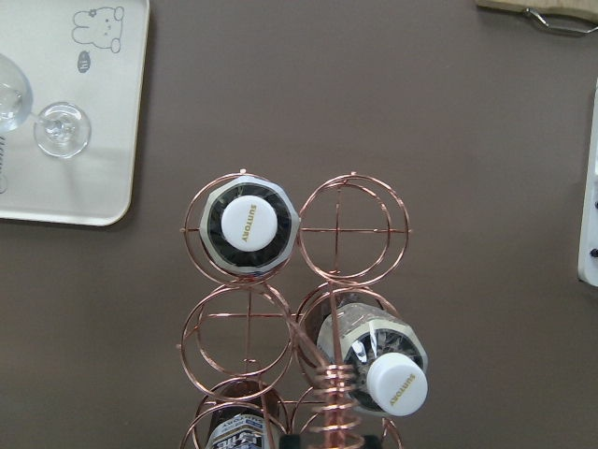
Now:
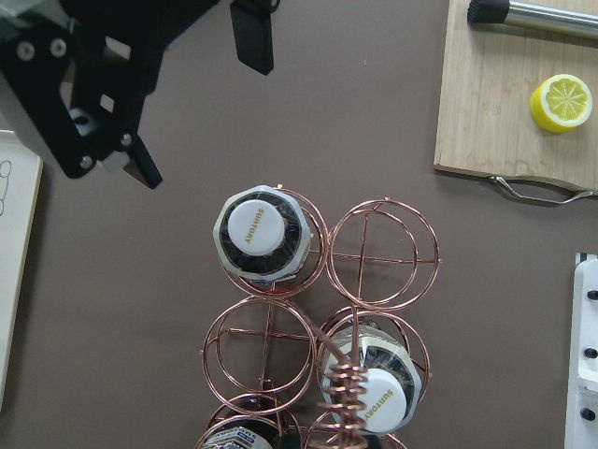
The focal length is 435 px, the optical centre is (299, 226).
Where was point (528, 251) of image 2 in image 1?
[556, 74]
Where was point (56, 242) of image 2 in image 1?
[164, 73]
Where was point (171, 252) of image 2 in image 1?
[257, 79]
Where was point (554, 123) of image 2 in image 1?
out of view
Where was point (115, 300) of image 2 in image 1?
[214, 119]
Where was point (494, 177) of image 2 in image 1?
[528, 9]
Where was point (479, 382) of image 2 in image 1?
[512, 181]
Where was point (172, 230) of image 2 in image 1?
[257, 62]
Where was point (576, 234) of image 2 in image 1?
[597, 60]
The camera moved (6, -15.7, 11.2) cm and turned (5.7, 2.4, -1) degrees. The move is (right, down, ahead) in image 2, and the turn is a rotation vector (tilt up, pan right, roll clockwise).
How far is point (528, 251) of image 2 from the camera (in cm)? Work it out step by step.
Same point in image 1: (556, 74)
Lens distortion: small
With the camera's turn undone = (556, 74) rotated by (-5.7, -2.4, 1) degrees = (527, 128)
Parallax in y = 128 - 251 = -123 px
Pixels from centre = 128 - 226 = -98 px
Depth = (focal length * move down - pixels from centre * move ahead) / parallax = (435 * (-15.7) - (-98) * 11.2) / (-123) = (-6829.5 - (-1097.6)) / (-123) = -5731.9 / (-123) = 46.6 cm
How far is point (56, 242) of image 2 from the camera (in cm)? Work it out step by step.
Same point in image 1: (164, 73)
Lens distortion: small
With the camera's turn undone = (164, 73) rotated by (-5.7, -2.4, 1) degrees = (150, 116)
Parallax in y = 116 - 242 = -126 px
Pixels from centre = 116 - 226 = -110 px
Depth = (focal length * move down - pixels from centre * move ahead) / parallax = (435 * (-15.7) - (-110) * 11.2) / (-126) = (-6829.5 - (-1232)) / (-126) = -5597.5 / (-126) = 44.4 cm
